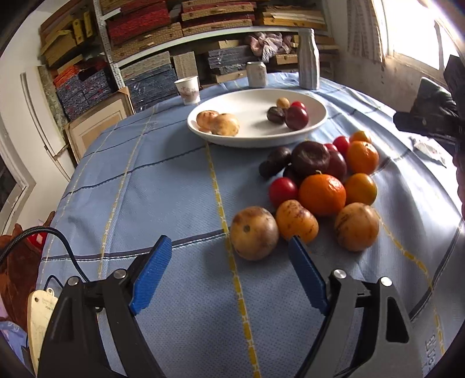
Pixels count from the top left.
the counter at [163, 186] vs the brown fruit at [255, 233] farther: the counter
